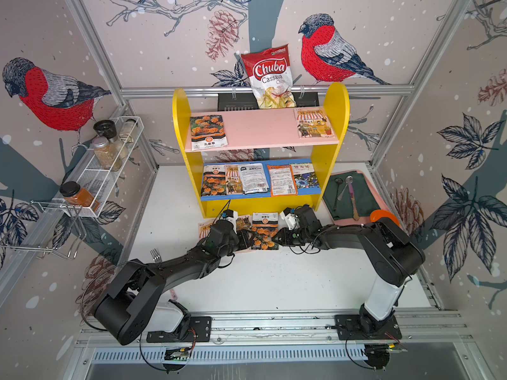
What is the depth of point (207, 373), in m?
0.680
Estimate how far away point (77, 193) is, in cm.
61.0
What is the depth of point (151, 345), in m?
0.725
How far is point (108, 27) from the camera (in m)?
0.785
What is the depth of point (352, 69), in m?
0.925
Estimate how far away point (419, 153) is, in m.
0.938
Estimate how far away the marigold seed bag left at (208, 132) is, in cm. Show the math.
Edge pixels: (191, 133), (225, 130)
Actual size ≈ 11.3 cm
Size in the image = √((225 - 191)² + (133 - 130)²) = 34 px
Focal length ≈ 230 px
Depth = focal length · actual size / size in the image = 230 · 11.3 / 34 = 76.4 cm
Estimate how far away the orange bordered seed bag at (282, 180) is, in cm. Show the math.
Edge pixels: (269, 182), (295, 178)
Actual size ≈ 10.8 cm
Size in the image = √((295 - 269)² + (182 - 178)²) = 26 px
Depth = focal length · actual size / size in the image = 230 · 10.8 / 26 = 95.5 cm
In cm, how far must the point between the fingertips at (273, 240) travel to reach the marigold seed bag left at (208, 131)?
49.9
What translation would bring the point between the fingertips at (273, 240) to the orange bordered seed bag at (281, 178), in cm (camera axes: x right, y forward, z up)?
3.7, 4.0, 25.4
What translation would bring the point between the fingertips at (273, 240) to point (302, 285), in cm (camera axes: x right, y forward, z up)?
9.7, -9.8, -14.3
